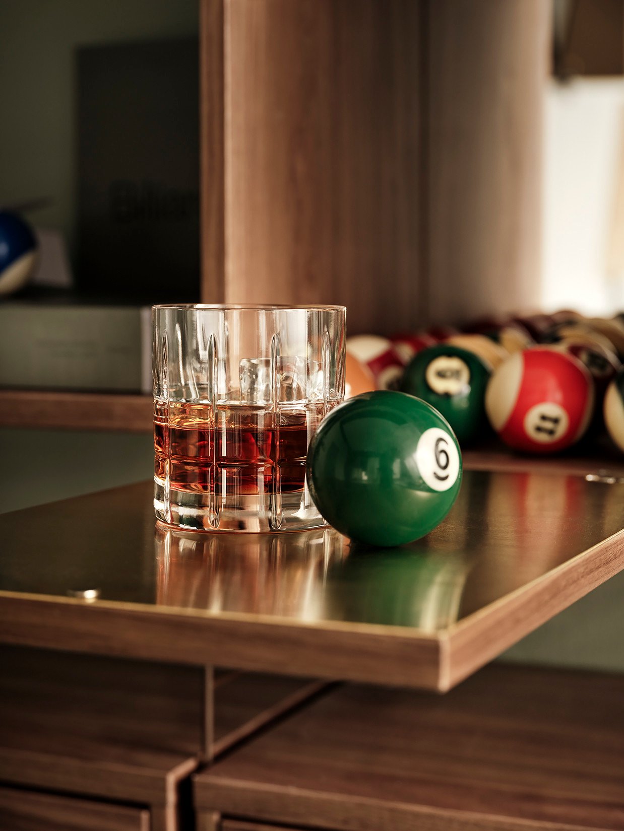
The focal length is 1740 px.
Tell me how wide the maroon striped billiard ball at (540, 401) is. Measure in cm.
5.6 cm
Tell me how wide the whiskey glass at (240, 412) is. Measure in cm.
6.5 cm
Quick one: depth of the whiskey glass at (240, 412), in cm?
About 67.6 cm from the camera.
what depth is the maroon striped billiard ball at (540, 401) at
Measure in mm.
I'd estimate 882 mm.
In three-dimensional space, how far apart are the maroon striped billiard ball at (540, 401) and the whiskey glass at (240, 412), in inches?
They're about 9.9 in apart.
